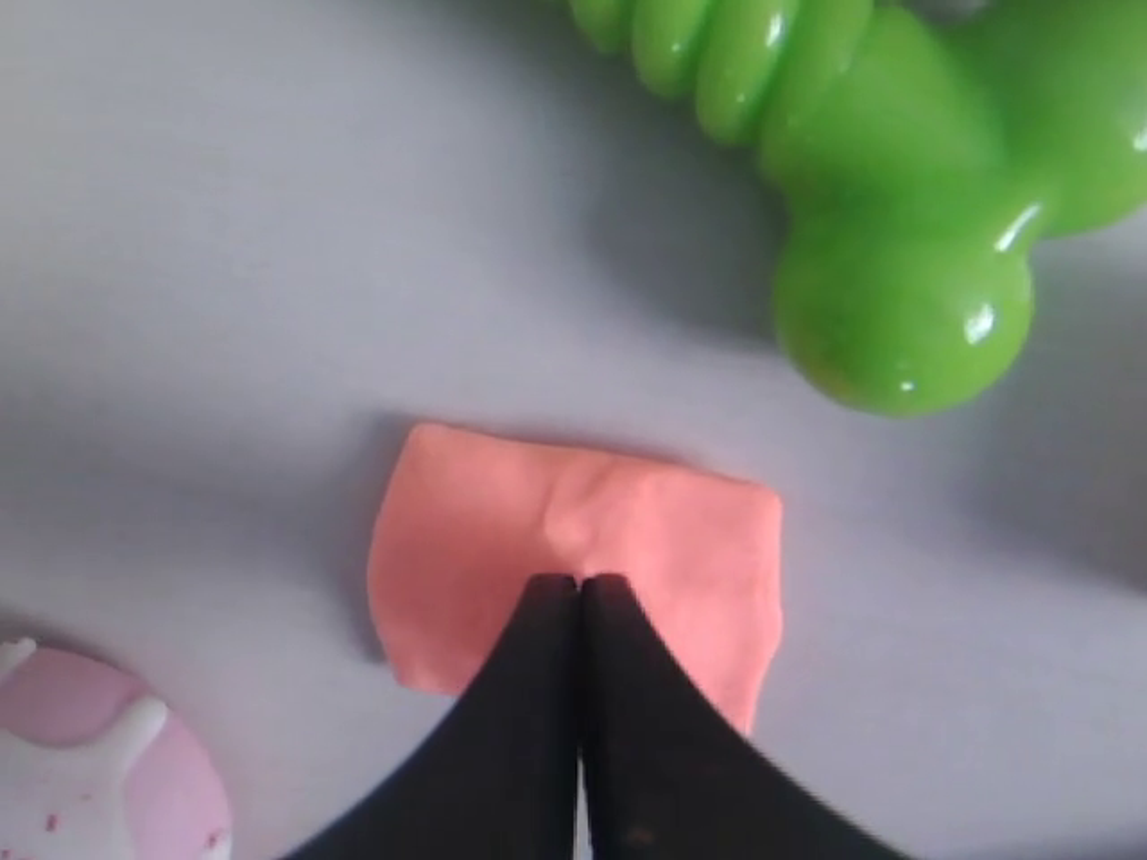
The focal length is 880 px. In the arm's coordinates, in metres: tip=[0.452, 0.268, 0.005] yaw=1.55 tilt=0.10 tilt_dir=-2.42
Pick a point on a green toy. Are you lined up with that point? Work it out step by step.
Green toy: pixel (862, 181)
Going straight down, the gripper lands at: (587, 560)
Error right in the picture: about 0.032 m
Error up in the picture: about 0.061 m
Picture right, in the arm's axes = (cos(yaw), sin(yaw)) = (cos(1.55), sin(1.55)) = (0.021, 1.000)
Picture up, in the arm's axes = (-sin(yaw), cos(yaw)) = (-1.000, 0.021)
Move = error right * picture right + error up * picture up = 0.032 * (0.021, 1.000) + 0.061 * (-1.000, 0.021) = (-0.060, 0.033) m
New position = tip + move = (0.452, 0.268) + (-0.060, 0.033) = (0.392, 0.301) m
Length of the move = sqrt((-0.060)^2 + 0.033^2) = 0.068 m
Lined up (within 0.02 m)? 0.068 >= 0.02, so no
